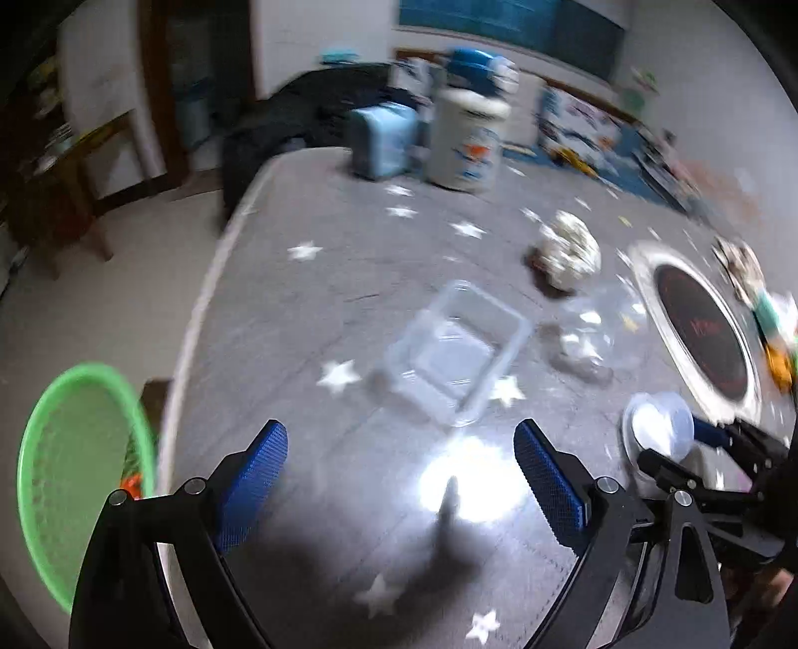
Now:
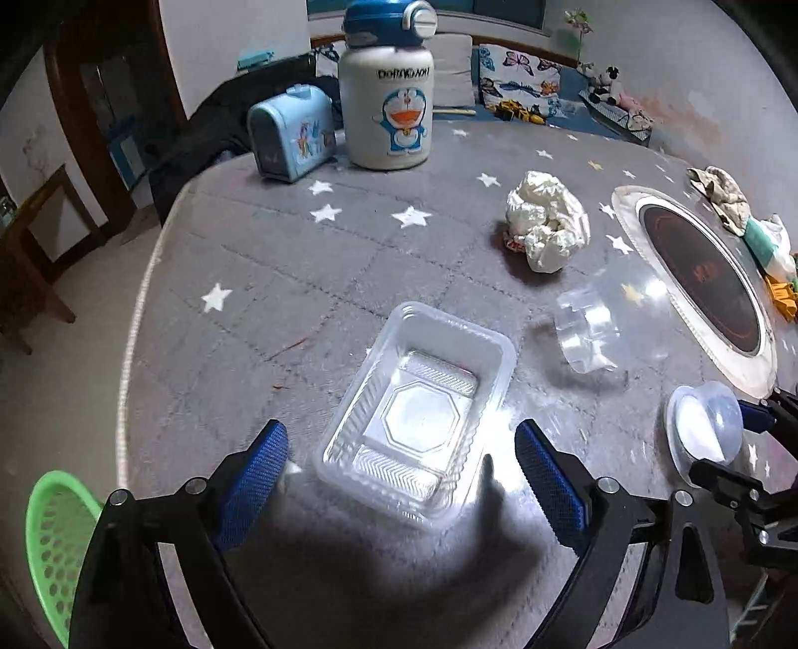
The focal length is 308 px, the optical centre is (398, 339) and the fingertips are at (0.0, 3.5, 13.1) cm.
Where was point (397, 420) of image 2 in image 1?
[435, 359]
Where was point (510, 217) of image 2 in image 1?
[540, 243]
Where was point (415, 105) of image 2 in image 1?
[487, 142]
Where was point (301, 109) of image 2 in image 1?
[397, 124]
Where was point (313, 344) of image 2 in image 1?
[381, 299]
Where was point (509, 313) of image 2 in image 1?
[529, 311]
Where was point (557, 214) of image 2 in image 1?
[578, 247]
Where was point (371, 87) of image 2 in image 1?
[455, 121]
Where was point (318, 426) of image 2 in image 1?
[380, 353]
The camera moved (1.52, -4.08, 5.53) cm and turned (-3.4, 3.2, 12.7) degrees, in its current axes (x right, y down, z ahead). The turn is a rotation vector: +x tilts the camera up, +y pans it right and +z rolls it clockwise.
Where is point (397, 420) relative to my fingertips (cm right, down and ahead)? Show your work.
In image 1: (435, 359)
Lens distortion: small
Without the rotation = (435, 359) rotated by (3.4, -3.2, -12.7) degrees = (419, 334)
Parallax in y = 334 − 420 = -86 px
Pixels from centre = 334 − 339 = -5 px
Depth = (focal length × move down − pixels from centre × move ahead) ÷ parallax = (308 × (-4.08) − (-5) × 5.53) ÷ (-86) = (-1256.64 − (-27.65)) ÷ (-86) = -1228.99 ÷ (-86) = 14.3 cm
Right of the camera = (x − centre x) × depth ÷ focal length = (397 − 398) × 14.3 ÷ 308 = 0.0 cm
Down from the camera = (y − centre y) × depth ÷ focal length = (420 − 339) × 14.3 ÷ 308 = 3.8 cm
Offset = (right, down, depth) − fingertips = (0.0, 3.8, 14.3) − (0.0, 3.5, 13.1) = (0.0, 0.3, 1.2) cm
If I closed now, would that point be between the fingertips? maybe
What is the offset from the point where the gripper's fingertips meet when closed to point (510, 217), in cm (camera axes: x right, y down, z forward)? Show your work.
In image 1: (540, 243)
Lens distortion: too large to triangulate
Depth by eye ≈ 18.2 cm
Right of the camera ≈ 7.4 cm
Down from the camera ≈ -8.1 cm
Offset = (right, down, depth) − fingertips = (7.4, -8.1, 18.2) − (0.0, 3.5, 13.1) = (7.4, -11.6, 5.1) cm
If I closed now, would that point be between the fingertips? no
